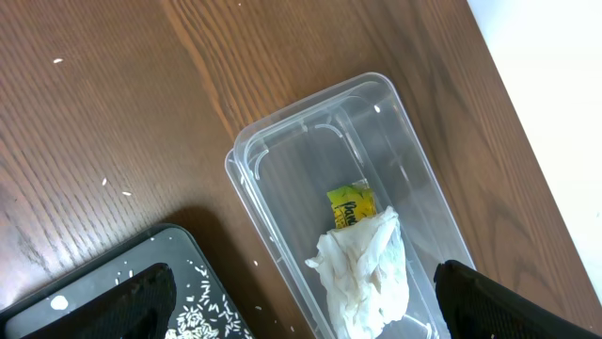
Please report the distance between the fingertips and the tissue.
(1) 10.8 centimeters
(2) 21.7 centimeters
Answer:
2
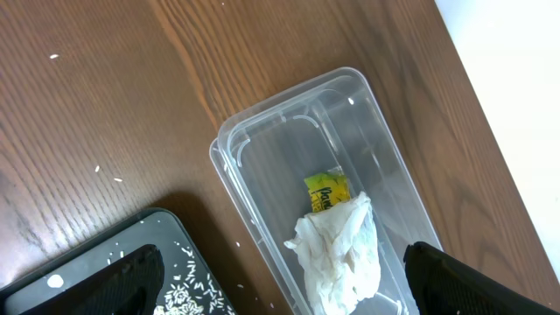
Please report the distance between the fingertips and the tissue.
(1) 46.7 centimeters
(2) 21.7 centimeters
(3) 31.9 centimeters
Answer:
2
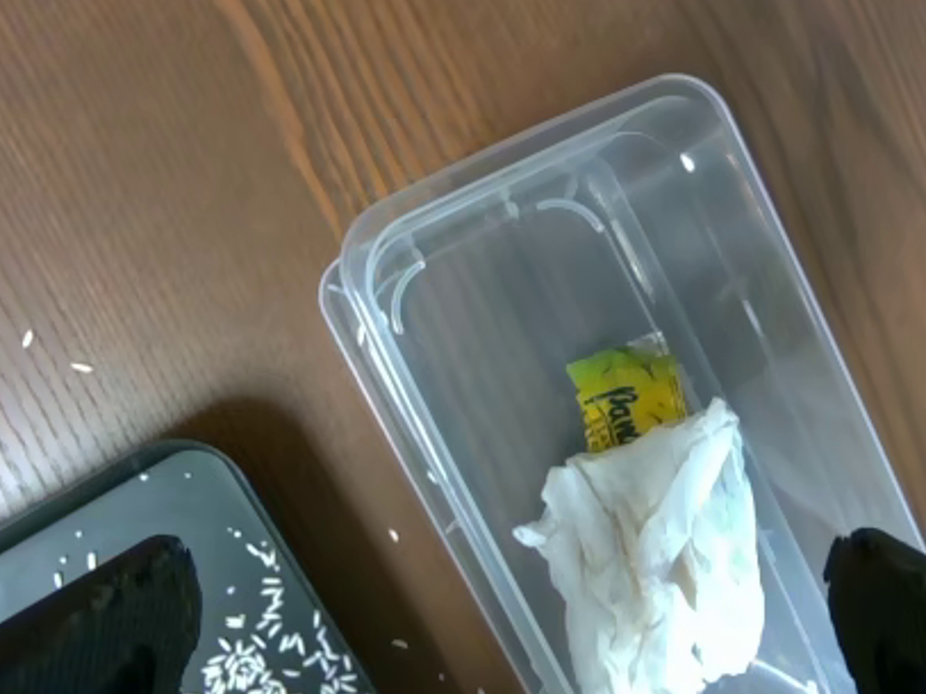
Please report the distance between the fingertips and the tissue.
(1) 39.0 centimeters
(2) 21.7 centimeters
Answer:
2
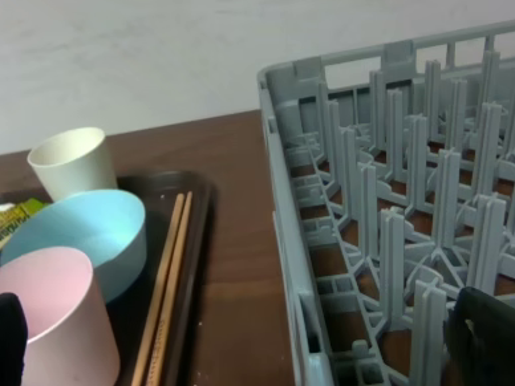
Please report the distance between the fingertips and the pink cup.
(1) 10.2 centimeters
(2) 17.4 centimeters
Answer:
2
